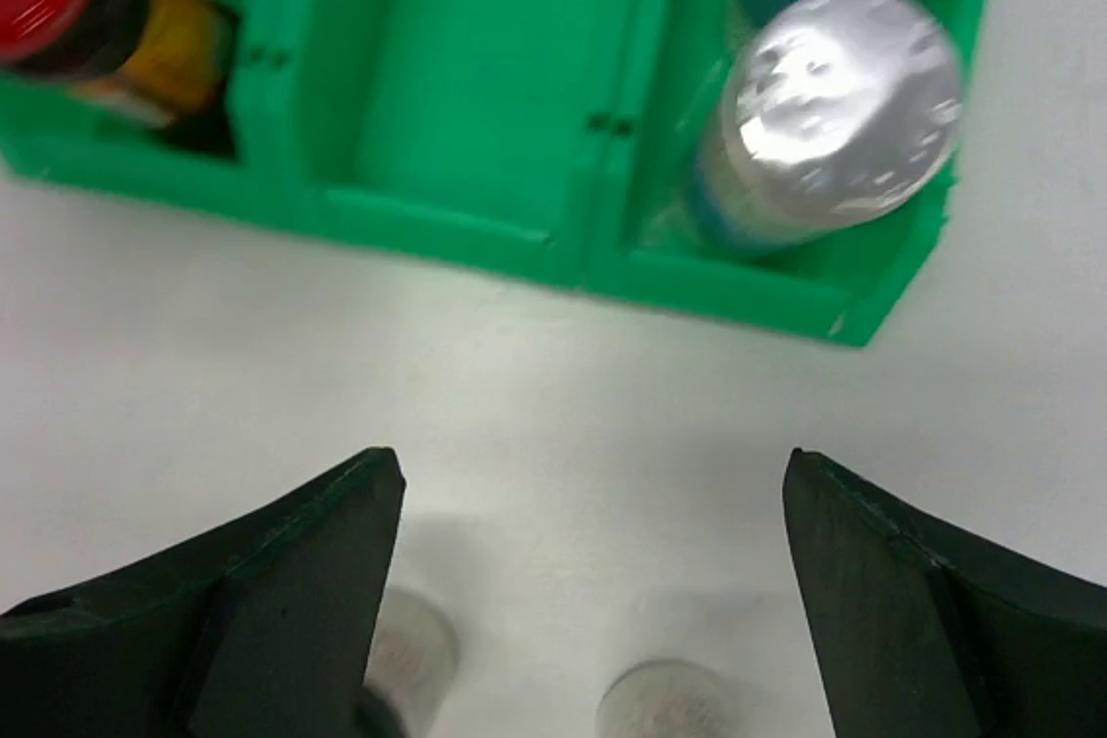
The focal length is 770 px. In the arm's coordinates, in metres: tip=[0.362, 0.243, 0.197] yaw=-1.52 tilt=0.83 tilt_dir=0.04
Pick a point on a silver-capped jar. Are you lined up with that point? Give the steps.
Silver-capped jar: pixel (836, 118)
Where the gripper would land if lowered vertically: (594, 396)
Offset right in the picture: about 0.062 m
Offset up in the picture: about 0.079 m
Picture right, in the arm's axes = (cos(yaw), sin(yaw)) = (cos(-1.52), sin(-1.52)) = (0.051, -0.999)
Picture up, in the arm's axes = (-sin(yaw), cos(yaw)) = (0.999, 0.051)
Move = offset right * picture right + offset up * picture up = 0.062 * (0.051, -0.999) + 0.079 * (0.999, 0.051) = (0.082, -0.058) m
New position = tip + move = (0.362, 0.243) + (0.082, -0.058) = (0.444, 0.185) m
Distance to move = sqrt(0.082^2 + (-0.058)^2) = 0.100 m
Lined up (within 0.02 m)? 0.100 >= 0.02, so no
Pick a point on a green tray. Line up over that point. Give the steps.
Green tray: pixel (474, 79)
Where the gripper would land if lowered vertically: (594, 396)
Offset right in the picture: about -0.051 m
Offset up in the picture: about 0.141 m
Picture right, in the arm's axes = (cos(yaw), sin(yaw)) = (cos(-1.52), sin(-1.52)) = (0.051, -0.999)
Picture up, in the arm's axes = (-sin(yaw), cos(yaw)) = (0.999, 0.051)
Move = offset right * picture right + offset up * picture up = -0.051 * (0.051, -0.999) + 0.141 * (0.999, 0.051) = (0.138, 0.058) m
New position = tip + move = (0.362, 0.243) + (0.138, 0.058) = (0.500, 0.301) m
Distance to move = sqrt(0.138^2 + 0.058^2) = 0.150 m
Lined up before moving (within 0.02 m)? 0.150 >= 0.02, so no
